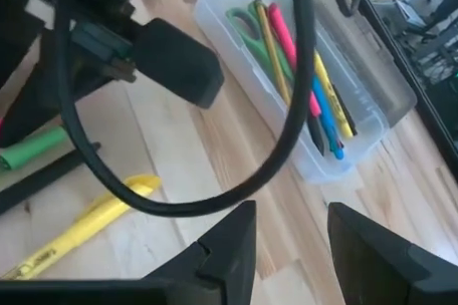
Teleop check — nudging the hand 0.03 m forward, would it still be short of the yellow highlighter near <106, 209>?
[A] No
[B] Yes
B
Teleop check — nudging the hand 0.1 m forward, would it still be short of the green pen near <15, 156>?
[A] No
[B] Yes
A
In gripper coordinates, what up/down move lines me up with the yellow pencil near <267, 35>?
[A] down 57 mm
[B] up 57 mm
B
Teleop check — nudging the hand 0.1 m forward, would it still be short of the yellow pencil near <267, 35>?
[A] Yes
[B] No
A
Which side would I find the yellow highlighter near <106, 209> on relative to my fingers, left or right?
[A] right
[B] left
B
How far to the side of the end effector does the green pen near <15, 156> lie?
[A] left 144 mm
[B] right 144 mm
A
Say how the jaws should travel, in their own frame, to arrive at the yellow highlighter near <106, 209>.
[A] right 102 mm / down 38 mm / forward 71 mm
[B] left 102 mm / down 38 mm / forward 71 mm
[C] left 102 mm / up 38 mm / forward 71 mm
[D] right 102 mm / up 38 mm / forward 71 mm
B
